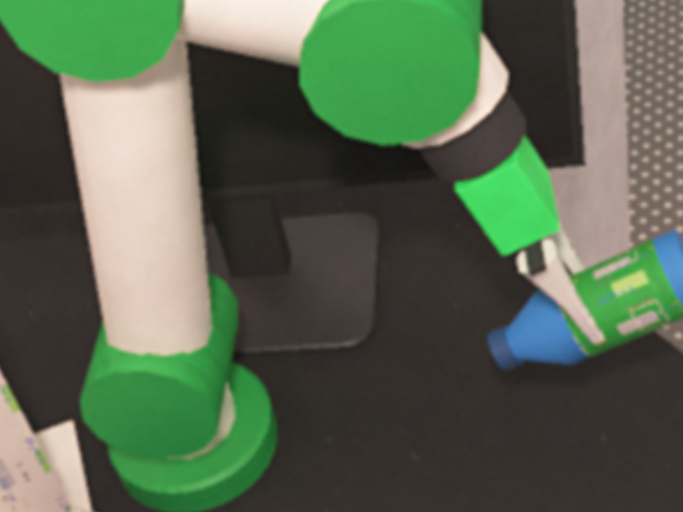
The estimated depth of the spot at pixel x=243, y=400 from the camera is 102.4cm.
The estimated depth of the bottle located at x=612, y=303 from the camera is 85.8cm.
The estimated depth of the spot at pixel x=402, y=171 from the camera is 104.6cm.
